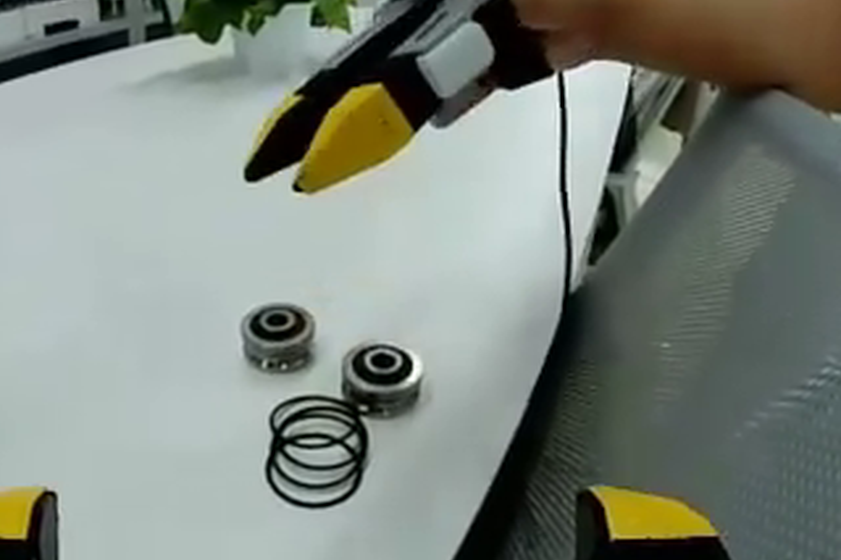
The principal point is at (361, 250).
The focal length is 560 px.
**Give three numbers, x, y, z, in cm: the position of the wheels relative to the camera, with axes x right, y up, z backward.**
[-3.0, -5.2, -29.4]

